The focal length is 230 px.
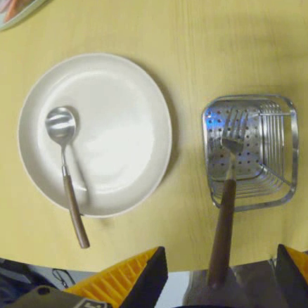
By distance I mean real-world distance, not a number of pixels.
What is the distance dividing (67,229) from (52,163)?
115 millimetres

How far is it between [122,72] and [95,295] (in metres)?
0.250

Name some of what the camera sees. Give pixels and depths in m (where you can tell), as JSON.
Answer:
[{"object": "fork", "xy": [225, 200]}, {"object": "plate", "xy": [125, 110], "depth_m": 0.273}, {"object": "spoon", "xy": [66, 169], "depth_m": 0.271}, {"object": "wire cutlery holder", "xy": [284, 148]}]

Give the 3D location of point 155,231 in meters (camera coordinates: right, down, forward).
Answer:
(-0.003, 0.119, 0.297)

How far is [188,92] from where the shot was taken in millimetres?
264

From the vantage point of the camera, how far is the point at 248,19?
0.793 feet

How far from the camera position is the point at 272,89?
0.246 m

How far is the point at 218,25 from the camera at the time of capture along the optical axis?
0.250 meters

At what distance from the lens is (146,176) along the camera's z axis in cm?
26.9

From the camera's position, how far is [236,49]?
24.9cm

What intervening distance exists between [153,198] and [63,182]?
117mm

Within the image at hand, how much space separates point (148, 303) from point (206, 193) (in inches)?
7.71

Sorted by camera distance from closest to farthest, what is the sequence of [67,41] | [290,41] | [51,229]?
[290,41], [67,41], [51,229]

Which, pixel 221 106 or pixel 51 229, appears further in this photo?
pixel 51 229

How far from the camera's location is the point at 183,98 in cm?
26.6

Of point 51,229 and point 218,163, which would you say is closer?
point 218,163

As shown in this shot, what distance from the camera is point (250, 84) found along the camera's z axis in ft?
0.821

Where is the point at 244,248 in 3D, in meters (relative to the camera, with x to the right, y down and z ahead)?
(0.122, 0.157, 0.284)
